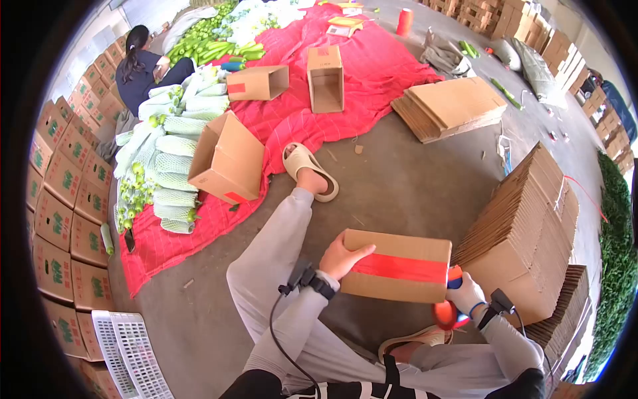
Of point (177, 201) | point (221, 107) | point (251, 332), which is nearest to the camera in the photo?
point (251, 332)

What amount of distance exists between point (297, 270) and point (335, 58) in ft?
2.719

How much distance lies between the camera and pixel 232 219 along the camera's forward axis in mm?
722

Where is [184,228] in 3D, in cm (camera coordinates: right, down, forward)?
(-63.6, 10.6, 67.2)

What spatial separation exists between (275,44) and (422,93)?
135.9cm

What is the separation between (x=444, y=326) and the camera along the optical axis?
410 mm

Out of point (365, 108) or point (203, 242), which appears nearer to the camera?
point (203, 242)

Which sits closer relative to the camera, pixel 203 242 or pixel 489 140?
pixel 203 242

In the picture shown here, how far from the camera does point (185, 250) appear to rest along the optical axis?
66.8cm

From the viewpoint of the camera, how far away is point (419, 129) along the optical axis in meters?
0.794

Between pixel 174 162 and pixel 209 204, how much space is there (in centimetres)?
24.1

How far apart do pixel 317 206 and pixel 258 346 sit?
1.778ft

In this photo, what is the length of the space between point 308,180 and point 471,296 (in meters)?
0.604

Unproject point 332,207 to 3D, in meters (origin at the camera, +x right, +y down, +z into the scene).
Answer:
(-0.019, 0.014, 0.758)

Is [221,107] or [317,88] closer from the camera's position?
[221,107]

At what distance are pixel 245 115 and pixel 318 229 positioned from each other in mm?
743

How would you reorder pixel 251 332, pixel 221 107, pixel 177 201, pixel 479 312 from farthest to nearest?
1. pixel 221 107
2. pixel 177 201
3. pixel 251 332
4. pixel 479 312

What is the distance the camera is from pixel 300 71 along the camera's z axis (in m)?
1.064

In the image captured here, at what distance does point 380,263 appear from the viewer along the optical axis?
435mm

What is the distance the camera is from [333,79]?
97.6 centimetres

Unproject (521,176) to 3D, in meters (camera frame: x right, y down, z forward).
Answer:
(0.686, -0.101, 0.516)

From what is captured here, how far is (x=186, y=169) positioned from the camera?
0.640 metres

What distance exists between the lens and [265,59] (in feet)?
3.834
